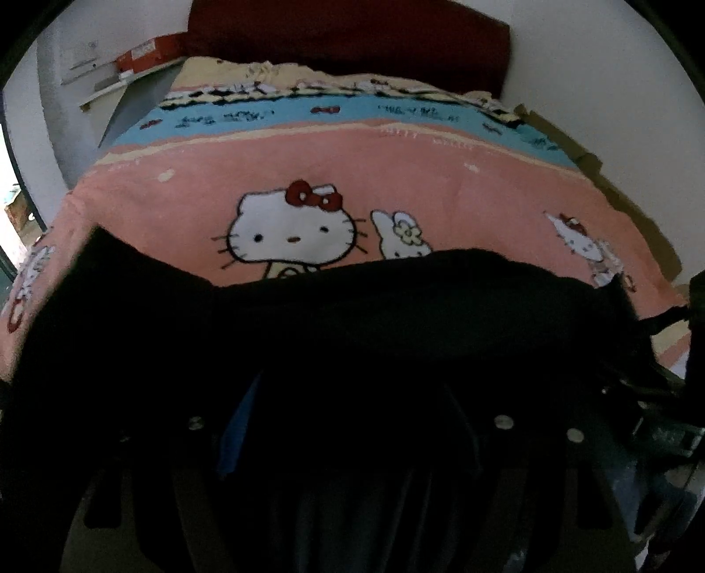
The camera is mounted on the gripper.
distance camera the pink cartoon-cat blanket at (397, 177)
Answer in cm.
=> Approximately 37.8 centimeters.
distance camera point (291, 252)
Answer in cm.
=> Approximately 25.6 centimeters.
distance camera point (272, 154)
Answer in cm.
=> Approximately 38.1 centimeters.
distance camera point (530, 101)
Answer in cm.
=> Approximately 79.6 centimeters.
distance camera point (284, 247)
Answer in cm.
=> Approximately 25.8 centimeters.
distance camera point (406, 210)
Answer in cm.
=> Approximately 33.1 centimeters.
